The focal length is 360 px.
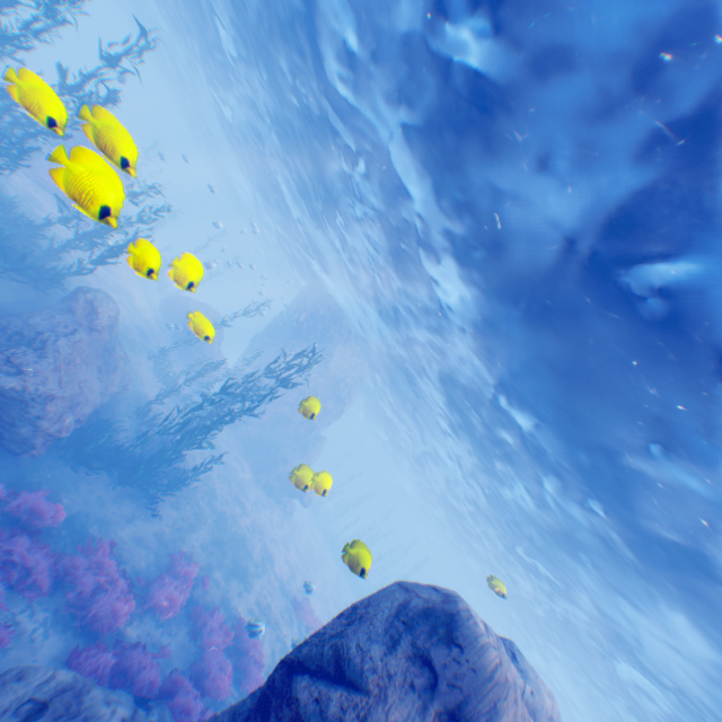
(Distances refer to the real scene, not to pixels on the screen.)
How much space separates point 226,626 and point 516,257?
14.8m

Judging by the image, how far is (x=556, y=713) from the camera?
22.4ft

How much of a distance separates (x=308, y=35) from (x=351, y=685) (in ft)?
58.2

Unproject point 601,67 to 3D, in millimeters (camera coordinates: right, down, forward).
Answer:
(3896, -4754, 5840)

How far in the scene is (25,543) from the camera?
8.52 meters

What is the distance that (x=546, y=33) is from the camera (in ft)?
20.5

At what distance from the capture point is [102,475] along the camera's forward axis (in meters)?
12.8

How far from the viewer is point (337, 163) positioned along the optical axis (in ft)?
52.6

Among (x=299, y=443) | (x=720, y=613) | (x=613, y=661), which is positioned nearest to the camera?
(x=720, y=613)

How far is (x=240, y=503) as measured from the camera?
67.4 ft

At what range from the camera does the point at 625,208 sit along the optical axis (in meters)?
6.69

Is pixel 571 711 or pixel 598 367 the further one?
pixel 571 711

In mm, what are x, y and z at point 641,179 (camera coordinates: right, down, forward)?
(4829, -3119, 6219)

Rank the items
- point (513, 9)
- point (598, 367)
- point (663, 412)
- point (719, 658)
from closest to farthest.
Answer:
point (513, 9)
point (663, 412)
point (598, 367)
point (719, 658)

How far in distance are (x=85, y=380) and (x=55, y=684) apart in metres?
9.64

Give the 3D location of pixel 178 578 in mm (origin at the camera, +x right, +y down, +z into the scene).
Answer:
(-6249, 7449, 12383)

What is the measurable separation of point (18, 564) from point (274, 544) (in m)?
15.1

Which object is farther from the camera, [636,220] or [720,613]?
[720,613]

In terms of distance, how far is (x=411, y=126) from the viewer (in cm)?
1058

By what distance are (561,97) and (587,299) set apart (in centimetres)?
422

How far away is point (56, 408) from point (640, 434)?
16002mm

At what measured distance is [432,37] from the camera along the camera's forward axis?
8.30 meters

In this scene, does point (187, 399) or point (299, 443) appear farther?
point (299, 443)
